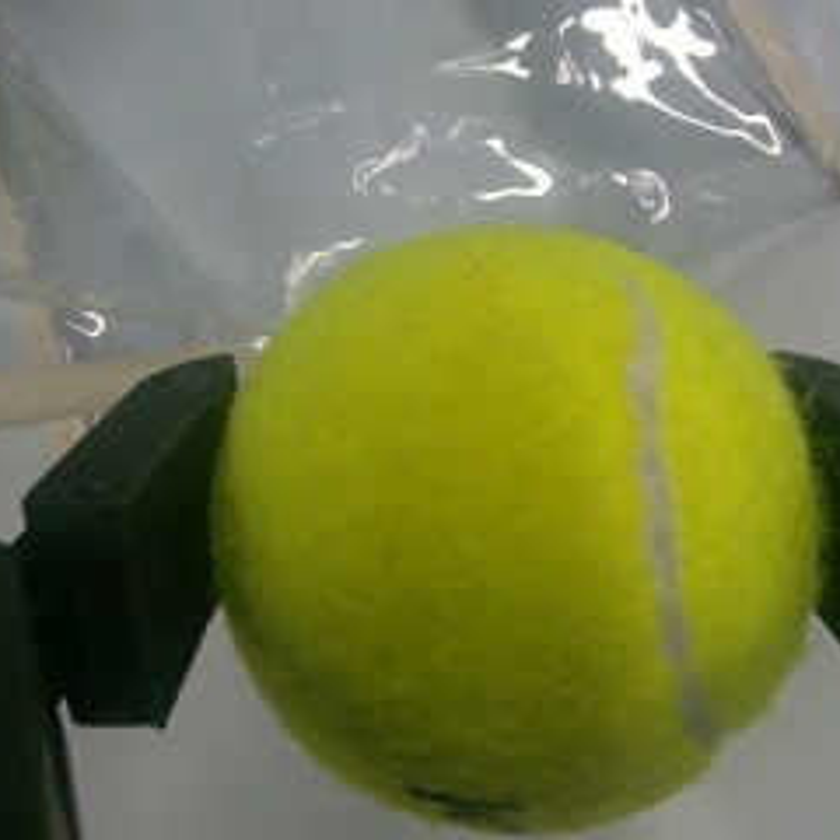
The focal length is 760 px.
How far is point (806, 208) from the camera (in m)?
0.228
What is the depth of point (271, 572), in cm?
7.3
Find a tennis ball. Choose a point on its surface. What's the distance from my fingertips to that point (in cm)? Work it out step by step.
Where the fingertips would meet: pixel (503, 464), depth ≈ 11.2 cm
Tennis ball: pixel (519, 509), depth ≈ 6.5 cm
Forward = object depth - fingertip depth = 6.5 - 11.2 = -4.7 cm
Right of the fingertips ≈ -0.2 cm
Down from the fingertips ≈ 0.1 cm
Total distance = √(forward² + right² + down²) = √((-4.7)² + (-0.2)² + 0.1²) = 4.7 cm
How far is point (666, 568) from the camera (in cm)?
6.5
